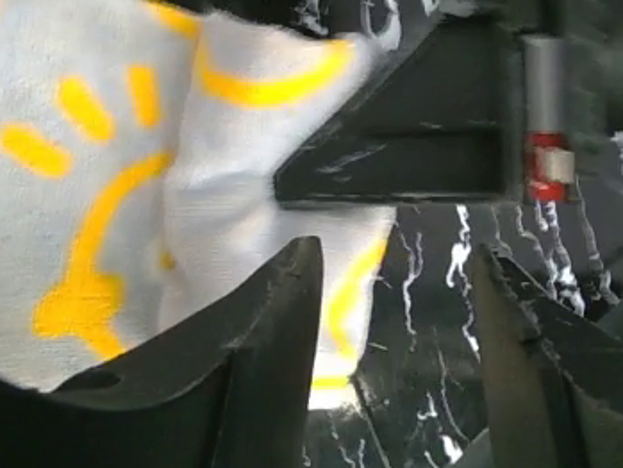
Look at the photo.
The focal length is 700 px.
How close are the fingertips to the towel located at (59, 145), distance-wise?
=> around 12.7cm
